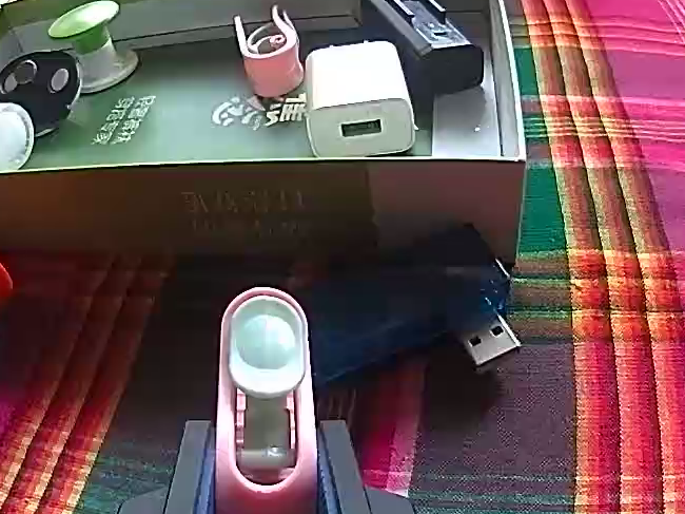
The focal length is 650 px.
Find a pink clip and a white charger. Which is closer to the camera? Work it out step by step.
Pink clip: at (263, 416), depth ~ 11.5 cm
White charger: at (357, 87), depth ~ 19.5 cm
Compare the depths: 11.5 < 19.5
Closer to the camera: pink clip
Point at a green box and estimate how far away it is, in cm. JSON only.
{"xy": [194, 187], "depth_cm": 17.0}
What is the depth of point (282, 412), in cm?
11.6
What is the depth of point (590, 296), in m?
0.152
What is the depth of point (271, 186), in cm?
16.3
